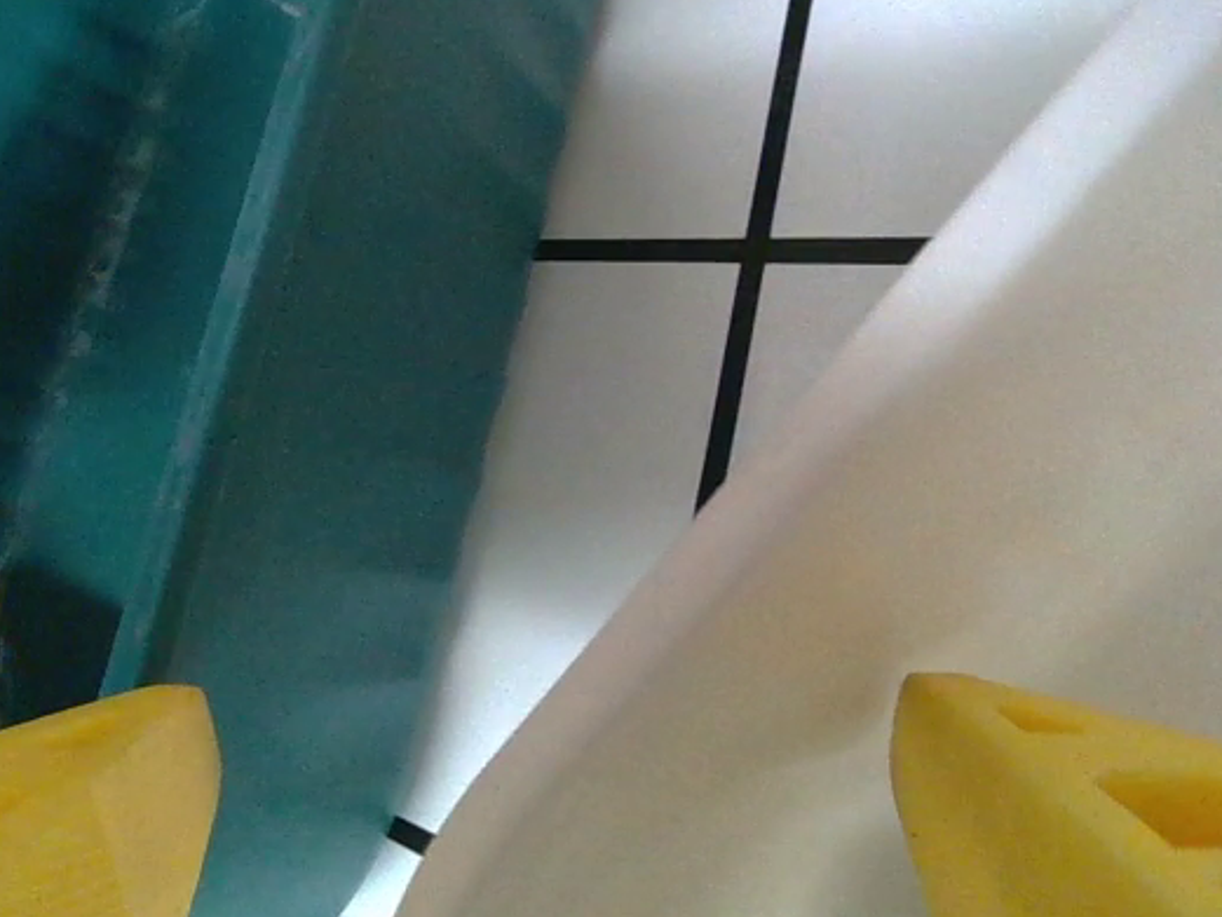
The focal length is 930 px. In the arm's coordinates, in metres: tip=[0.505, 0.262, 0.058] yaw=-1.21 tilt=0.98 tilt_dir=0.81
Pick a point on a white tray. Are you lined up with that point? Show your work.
White tray: pixel (1021, 519)
Going straight down, the gripper lands at: (707, 734)
Gap right in the picture ~ 0.044 m
Gap up in the picture ~ 0.022 m
Picture right, in the arm's axes = (cos(yaw), sin(yaw)) = (cos(-1.21), sin(-1.21)) = (0.353, -0.936)
Picture up, in the arm's axes = (-sin(yaw), cos(yaw)) = (0.936, 0.353)
Move = gap right * picture right + gap up * picture up = 0.044 * (0.353, -0.936) + 0.022 * (0.936, 0.353) = (0.036, -0.033) m
Goal = tip + move = (0.505, 0.262) + (0.036, -0.033) = (0.541, 0.229) m
Distance to move = sqrt(0.036**2 + (-0.033)**2) = 0.049 m
Lined up (within 0.02 m)? 0.049 >= 0.02, so no
